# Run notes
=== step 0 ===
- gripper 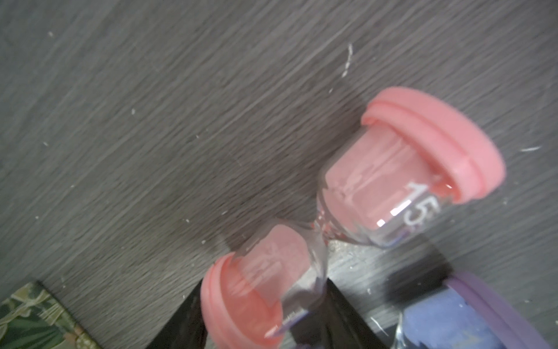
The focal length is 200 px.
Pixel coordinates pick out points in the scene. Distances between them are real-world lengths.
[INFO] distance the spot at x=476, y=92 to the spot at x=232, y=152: 4.3 inches
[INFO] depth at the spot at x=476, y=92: 3.2 inches
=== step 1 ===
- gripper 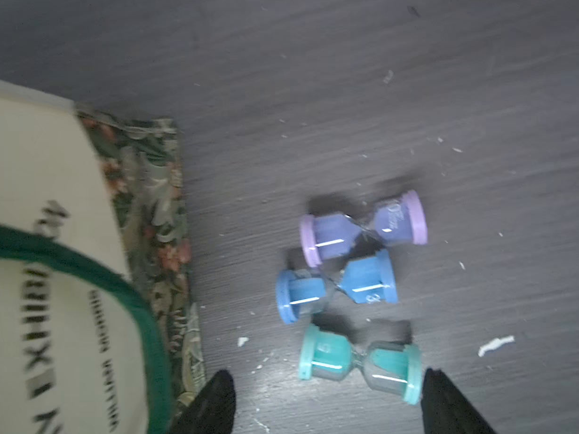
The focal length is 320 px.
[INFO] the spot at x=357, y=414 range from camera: 11.7 inches
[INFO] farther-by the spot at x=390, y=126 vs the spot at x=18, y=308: 4.2 inches
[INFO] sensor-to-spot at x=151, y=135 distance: 12.9 inches
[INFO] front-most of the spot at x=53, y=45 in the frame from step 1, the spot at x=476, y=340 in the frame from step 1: the spot at x=476, y=340 in the frame from step 1
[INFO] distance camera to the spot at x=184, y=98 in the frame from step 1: 13.0 inches
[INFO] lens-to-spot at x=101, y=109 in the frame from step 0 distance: 3.9 inches
